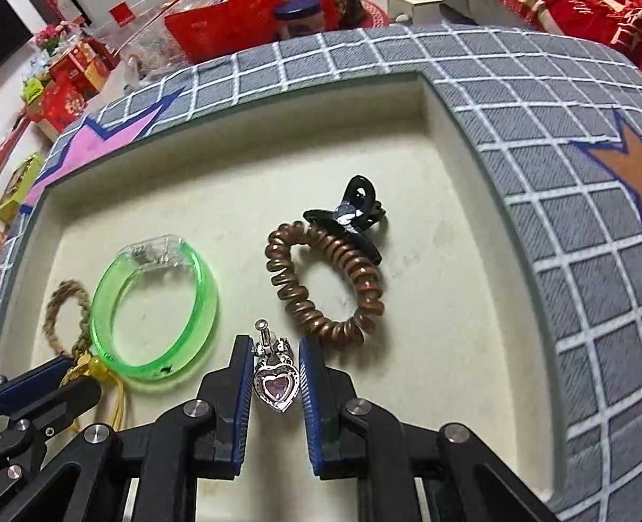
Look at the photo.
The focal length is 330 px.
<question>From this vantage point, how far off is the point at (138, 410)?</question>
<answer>about 0.129 meters</answer>
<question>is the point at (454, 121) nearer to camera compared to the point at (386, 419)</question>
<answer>no</answer>
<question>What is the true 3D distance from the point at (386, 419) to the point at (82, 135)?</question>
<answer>about 0.393 meters</answer>
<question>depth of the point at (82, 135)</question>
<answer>about 0.277 meters</answer>
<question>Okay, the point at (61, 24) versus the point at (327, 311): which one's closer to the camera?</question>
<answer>the point at (327, 311)</answer>
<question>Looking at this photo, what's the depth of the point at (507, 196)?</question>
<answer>about 0.155 meters</answer>
